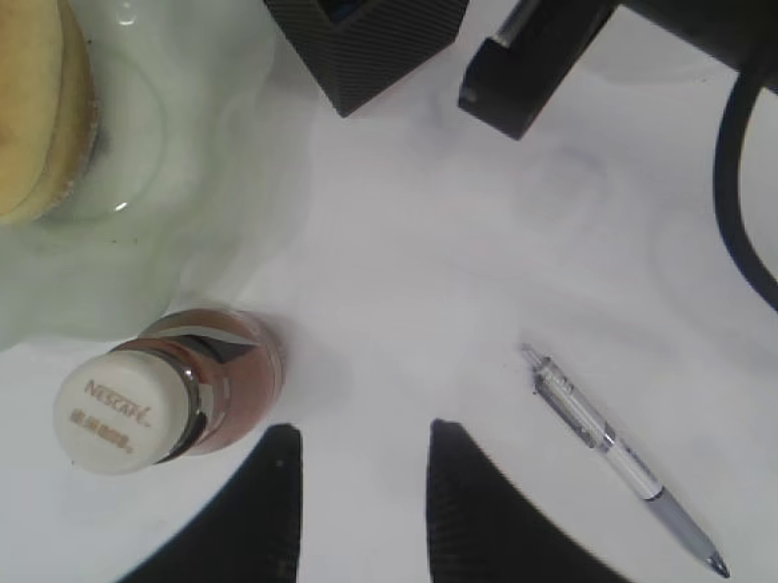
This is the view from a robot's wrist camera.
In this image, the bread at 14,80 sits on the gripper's left.
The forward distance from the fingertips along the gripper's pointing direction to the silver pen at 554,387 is 18.7 cm.
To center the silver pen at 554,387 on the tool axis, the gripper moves 9.7 cm to the right and 8.5 cm down.
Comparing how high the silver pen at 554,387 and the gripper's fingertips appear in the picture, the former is higher.
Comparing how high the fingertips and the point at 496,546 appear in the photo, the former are higher.
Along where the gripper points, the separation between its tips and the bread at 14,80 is 18.4 cm.
